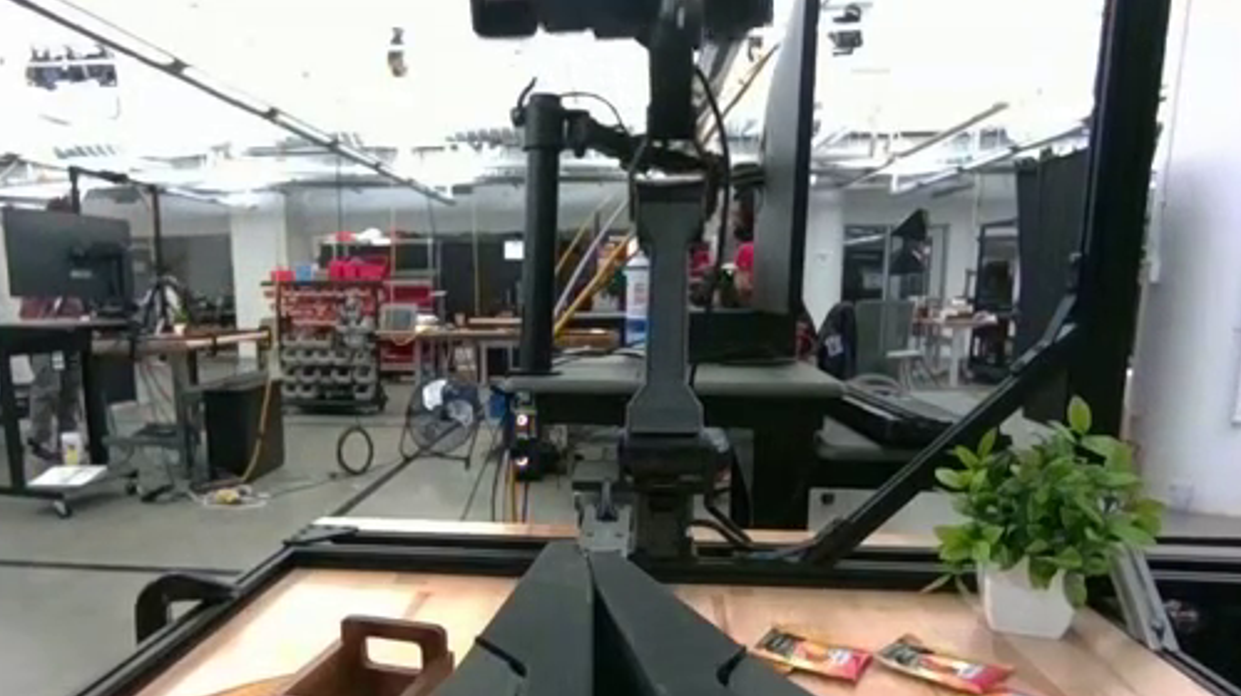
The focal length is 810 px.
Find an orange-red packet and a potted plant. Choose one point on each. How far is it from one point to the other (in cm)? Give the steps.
Orange-red packet: pixel (958, 672), depth ≈ 55.7 cm
Potted plant: pixel (1053, 505), depth ≈ 57.8 cm
Gap across the image ≈ 14.0 cm
Depth gap = 57.8 - 55.7 = 2.1 cm
Distance = √(gap across the image² + depth gap²) = √(14.0² + 2.1²) = 14.2 cm
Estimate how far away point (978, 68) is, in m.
3.92
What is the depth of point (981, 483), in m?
0.62
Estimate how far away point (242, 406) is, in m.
4.04
